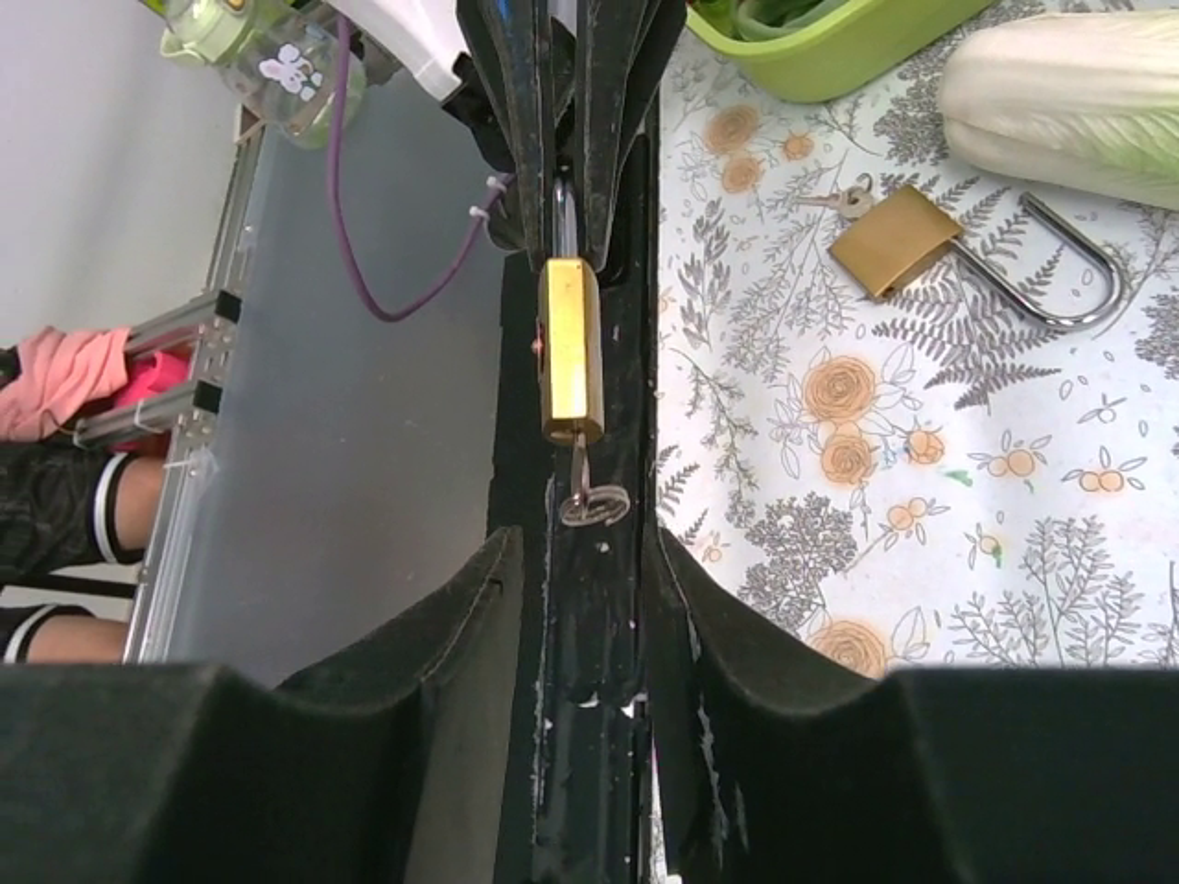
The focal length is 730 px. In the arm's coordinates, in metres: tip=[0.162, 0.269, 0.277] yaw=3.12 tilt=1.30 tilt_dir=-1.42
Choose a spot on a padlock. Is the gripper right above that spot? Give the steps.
Padlock: pixel (573, 352)
Going straight down, the gripper lands at: (861, 660)
Gap right in the image ≈ 0.012 m (measured in the arm's xy plane; from this camera angle, the point appears left of the landing spot)
Gap up in the image ≈ 0.028 m
Image right, in the arm's axes = (cos(yaw), sin(yaw)) = (cos(3.12), sin(3.12)) = (-1.000, 0.022)
Image up, in the arm's axes = (-sin(yaw), cos(yaw)) = (-0.022, -1.000)
Move = gap right × image right + gap up × image up = 0.012 × (-1.000, 0.022) + 0.028 × (-0.022, -1.000) = (-0.013, -0.028) m
New position = tip + move = (0.162, 0.269) + (-0.013, -0.028) = (0.149, 0.241) m
Length of the move = √((-0.013)² + (-0.028)²) = 0.031 m
Lined up (within 0.02 m)? 0.031 ≥ 0.02, so no
